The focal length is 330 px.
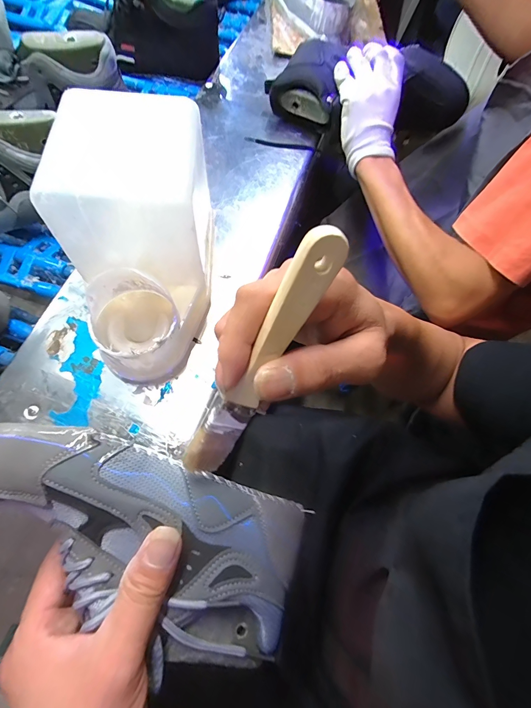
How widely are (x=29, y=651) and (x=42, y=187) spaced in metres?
0.317

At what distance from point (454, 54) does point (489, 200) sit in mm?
668

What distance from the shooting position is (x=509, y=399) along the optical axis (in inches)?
11.85

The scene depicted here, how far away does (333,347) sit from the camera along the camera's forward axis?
17.9cm

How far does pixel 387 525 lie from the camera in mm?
373

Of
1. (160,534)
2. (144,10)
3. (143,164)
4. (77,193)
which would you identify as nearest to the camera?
(160,534)

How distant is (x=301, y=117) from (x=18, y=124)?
41.0cm

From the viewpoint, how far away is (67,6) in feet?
2.276

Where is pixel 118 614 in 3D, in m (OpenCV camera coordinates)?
(-0.082, 0.145, 0.181)

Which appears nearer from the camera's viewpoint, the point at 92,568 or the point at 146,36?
the point at 92,568

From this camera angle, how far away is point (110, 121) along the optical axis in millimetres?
314

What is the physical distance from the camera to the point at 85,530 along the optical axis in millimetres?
200

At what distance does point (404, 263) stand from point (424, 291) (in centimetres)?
5.2

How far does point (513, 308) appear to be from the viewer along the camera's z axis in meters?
0.518

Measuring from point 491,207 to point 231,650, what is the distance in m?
0.474

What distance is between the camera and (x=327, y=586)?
40.2 cm

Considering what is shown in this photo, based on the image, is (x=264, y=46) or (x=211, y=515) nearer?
(x=211, y=515)

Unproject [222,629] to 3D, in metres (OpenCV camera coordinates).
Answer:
(-0.028, 0.182, 0.215)

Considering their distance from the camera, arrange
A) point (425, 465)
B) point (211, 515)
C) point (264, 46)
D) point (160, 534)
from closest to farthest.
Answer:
point (160, 534), point (211, 515), point (425, 465), point (264, 46)

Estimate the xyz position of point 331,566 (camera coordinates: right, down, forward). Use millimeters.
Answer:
(83, 269, 412)

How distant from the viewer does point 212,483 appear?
23.1 centimetres

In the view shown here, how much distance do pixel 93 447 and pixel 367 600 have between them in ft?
1.040

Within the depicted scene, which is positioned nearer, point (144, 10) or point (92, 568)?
point (92, 568)
